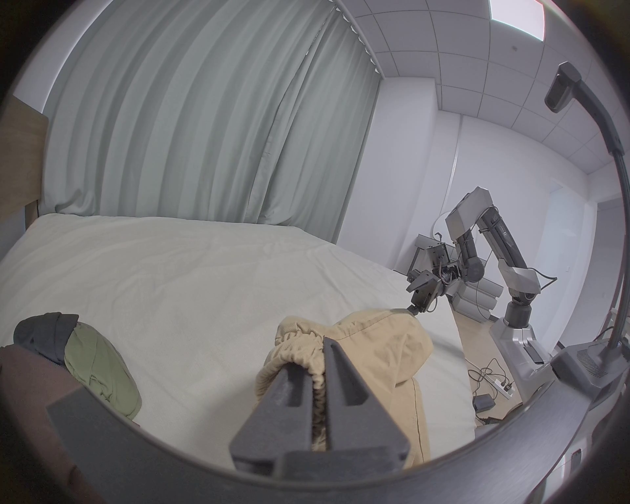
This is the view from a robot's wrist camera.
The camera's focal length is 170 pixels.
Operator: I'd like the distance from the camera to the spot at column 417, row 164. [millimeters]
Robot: 1716 millimeters.
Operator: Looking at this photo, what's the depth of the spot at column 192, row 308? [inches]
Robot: 11.6 inches.
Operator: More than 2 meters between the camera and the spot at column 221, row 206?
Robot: No.
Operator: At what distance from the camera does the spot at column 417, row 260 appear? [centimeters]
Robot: 227.2 centimeters.
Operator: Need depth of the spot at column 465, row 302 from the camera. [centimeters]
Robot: 171.6 centimeters.
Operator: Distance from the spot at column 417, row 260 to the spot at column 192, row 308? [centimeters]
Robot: 264.4 centimeters.
